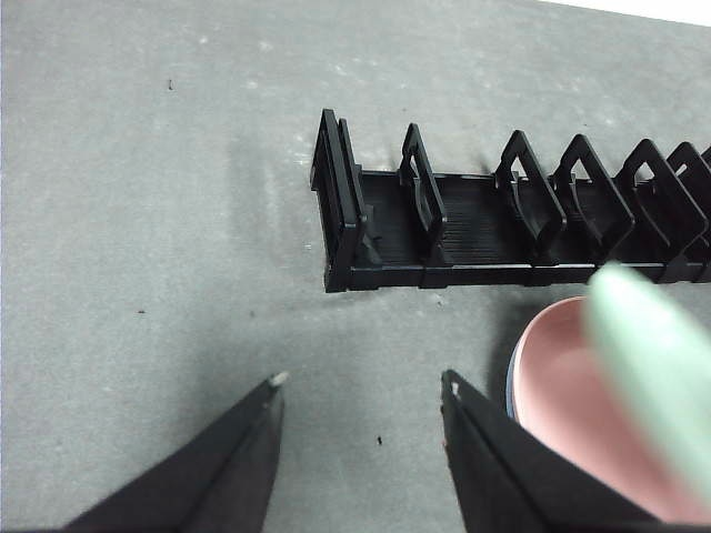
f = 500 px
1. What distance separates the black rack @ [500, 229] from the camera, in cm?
About 45 cm from the camera.
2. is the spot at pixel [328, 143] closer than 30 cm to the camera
no
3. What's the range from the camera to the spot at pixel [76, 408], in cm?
Looks like 30 cm.
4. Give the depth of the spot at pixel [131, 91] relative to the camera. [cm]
The spot at pixel [131, 91] sits about 46 cm away.
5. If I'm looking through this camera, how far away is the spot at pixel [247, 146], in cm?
Somewhere near 45 cm.
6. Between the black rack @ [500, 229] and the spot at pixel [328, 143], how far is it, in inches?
~7 in
